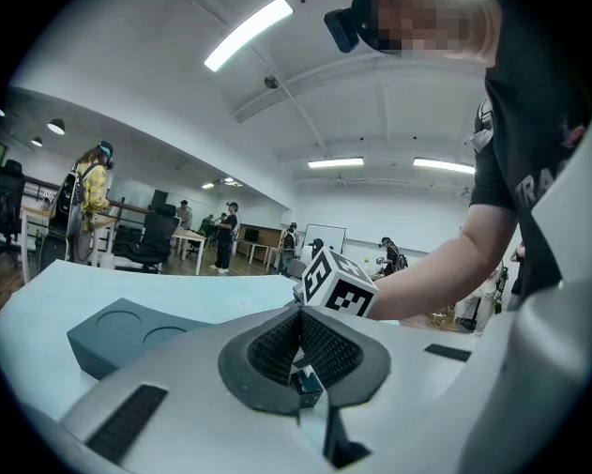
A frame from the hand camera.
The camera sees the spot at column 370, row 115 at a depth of 192cm.
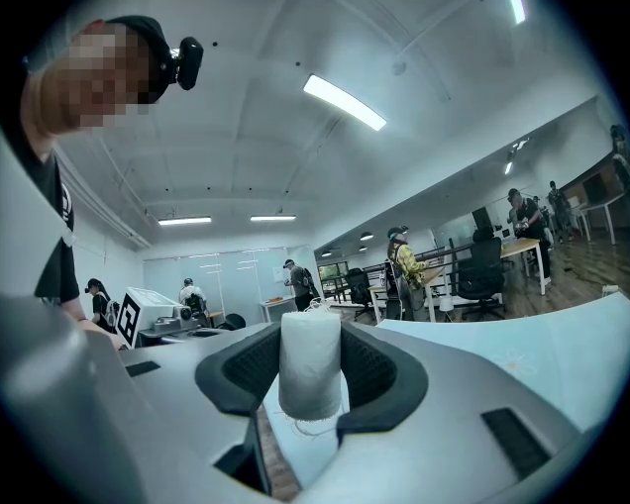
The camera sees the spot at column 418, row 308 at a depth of 144cm.
